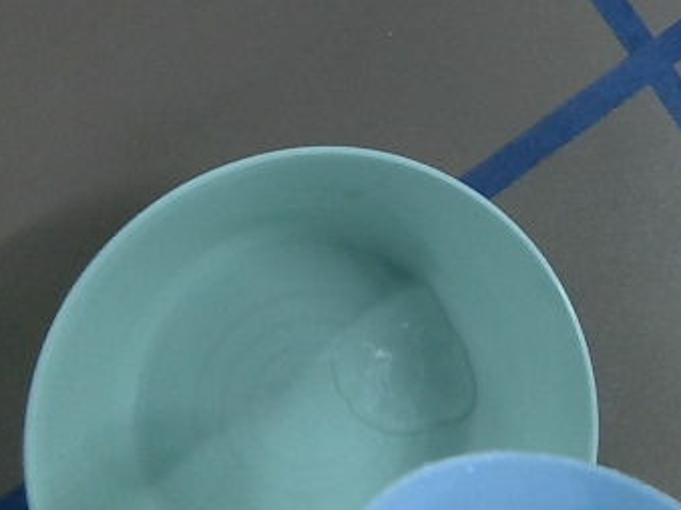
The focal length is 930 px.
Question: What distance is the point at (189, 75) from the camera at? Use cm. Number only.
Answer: 24.5

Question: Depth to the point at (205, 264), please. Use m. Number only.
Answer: 0.230

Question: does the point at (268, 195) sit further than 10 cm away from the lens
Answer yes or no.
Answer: yes

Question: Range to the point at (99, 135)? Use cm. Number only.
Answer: 24.1

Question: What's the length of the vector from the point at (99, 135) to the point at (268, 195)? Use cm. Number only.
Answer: 5.4

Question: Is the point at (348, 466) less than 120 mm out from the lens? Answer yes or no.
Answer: no

